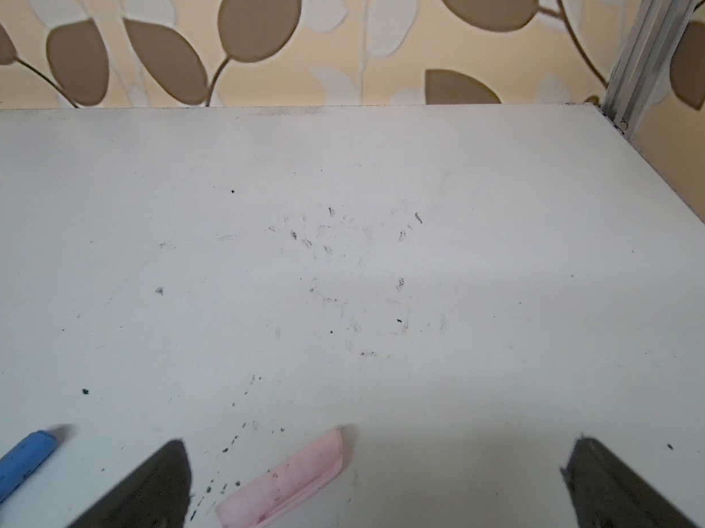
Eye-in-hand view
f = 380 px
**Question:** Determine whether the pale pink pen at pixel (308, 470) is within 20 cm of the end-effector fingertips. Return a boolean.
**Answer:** True

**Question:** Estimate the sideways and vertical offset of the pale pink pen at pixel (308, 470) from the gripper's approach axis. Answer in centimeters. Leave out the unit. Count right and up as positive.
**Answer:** (-3.1, -7.7)

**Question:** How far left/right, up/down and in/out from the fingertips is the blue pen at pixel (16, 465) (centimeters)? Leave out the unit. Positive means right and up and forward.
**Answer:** (-16.1, -7.2, 5.1)

